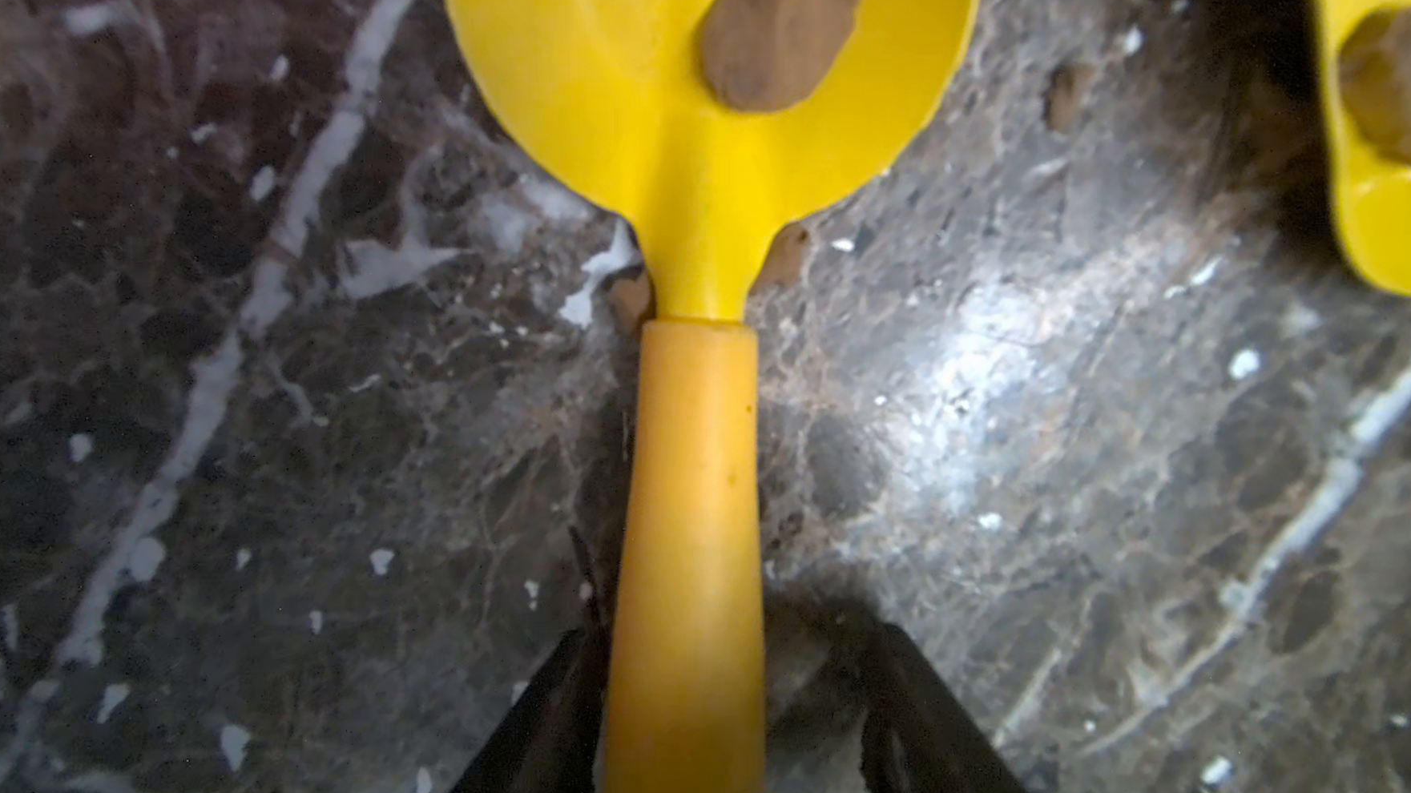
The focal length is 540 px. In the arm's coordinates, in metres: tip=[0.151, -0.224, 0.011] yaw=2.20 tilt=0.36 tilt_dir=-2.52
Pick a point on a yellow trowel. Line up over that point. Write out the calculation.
Yellow trowel: at (691, 227)
Where the gripper would land: (724, 648)
Gap right in the image ≈ -0.005 m
Gap up in the image ≈ 0.068 m
Image right, in the arm's axes = (cos(yaw), sin(yaw)) = (cos(2.20), sin(2.20)) = (-0.589, 0.808)
Image up, in the arm's axes = (-sin(yaw), cos(yaw)) = (-0.808, -0.589)
Move = gap right × image right + gap up × image up = -0.005 × (-0.589, 0.808) + 0.068 × (-0.808, -0.589) = (-0.052, -0.044) m
New position = tip + move = (0.151, -0.224) + (-0.052, -0.044) = (0.099, -0.268) m
Length of the move = √((-0.052)² + (-0.044)²) = 0.068 m
Lined up to begin with (within 0.02 m)? 0.068 ≥ 0.02, so no
